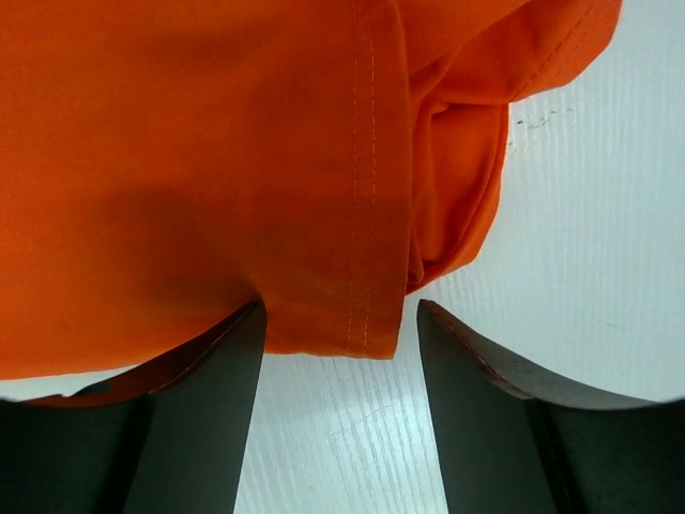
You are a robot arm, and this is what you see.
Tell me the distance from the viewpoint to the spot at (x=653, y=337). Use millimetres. Looks like 183 millimetres.
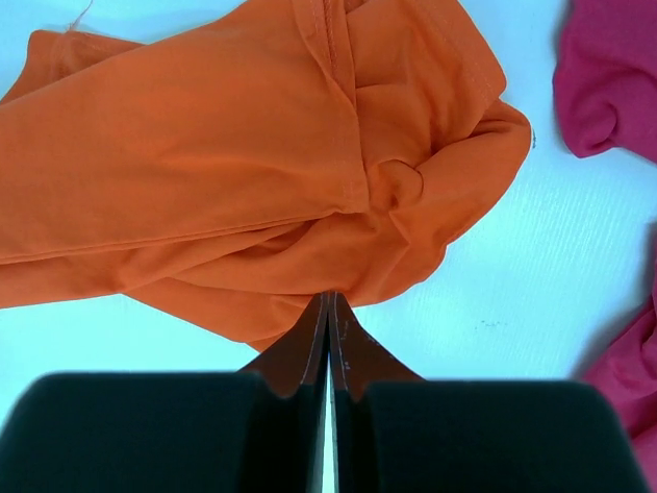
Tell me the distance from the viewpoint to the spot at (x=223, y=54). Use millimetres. Looks like 270 millimetres.
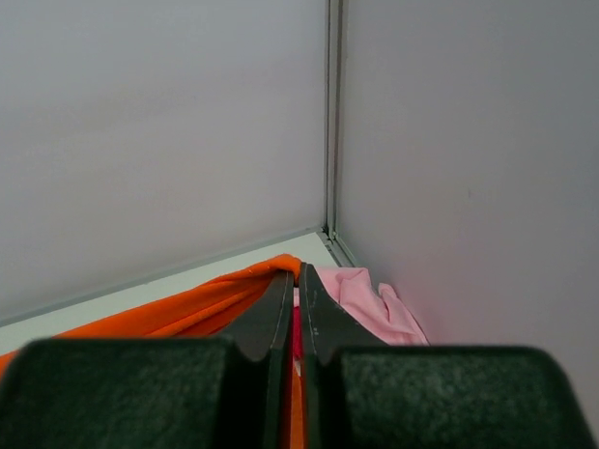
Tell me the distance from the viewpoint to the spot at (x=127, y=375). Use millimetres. Looks like 32 millimetres.
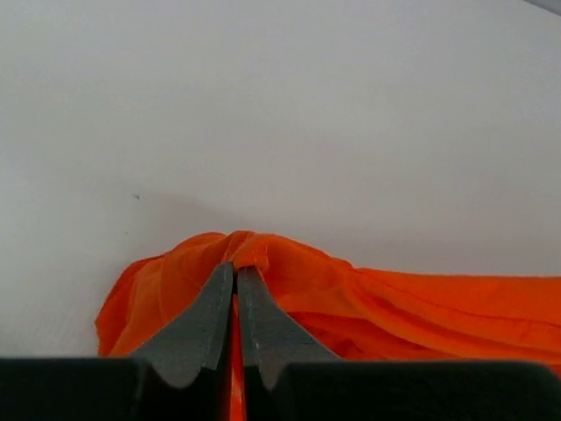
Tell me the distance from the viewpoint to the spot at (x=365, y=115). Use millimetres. Looks like 497 millimetres.
